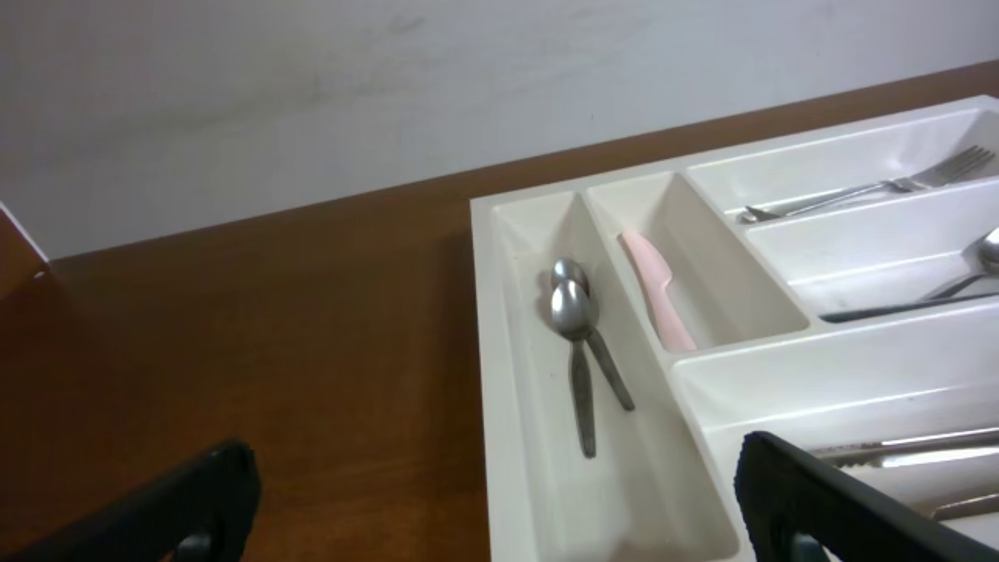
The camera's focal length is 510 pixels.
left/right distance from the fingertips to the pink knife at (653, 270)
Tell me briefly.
Probably 116 millimeters right.
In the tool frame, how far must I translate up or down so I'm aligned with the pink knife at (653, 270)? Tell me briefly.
It's 90 millimeters down.
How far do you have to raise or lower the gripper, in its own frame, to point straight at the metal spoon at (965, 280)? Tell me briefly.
Go 67 millimeters down.
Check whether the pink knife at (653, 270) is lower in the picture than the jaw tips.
Nope.
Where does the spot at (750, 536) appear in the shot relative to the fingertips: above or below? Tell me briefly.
In the shot, the spot at (750, 536) is below the fingertips.
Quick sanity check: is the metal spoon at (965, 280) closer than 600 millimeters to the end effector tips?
yep
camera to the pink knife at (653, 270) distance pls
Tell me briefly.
386 millimeters or so.
